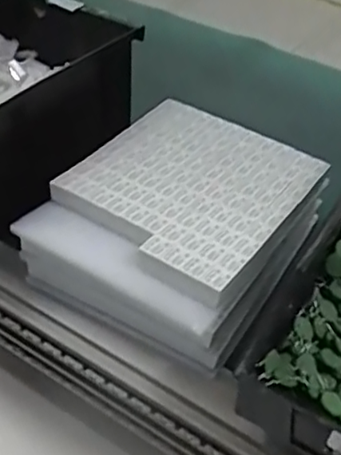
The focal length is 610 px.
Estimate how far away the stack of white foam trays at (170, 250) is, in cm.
47.0
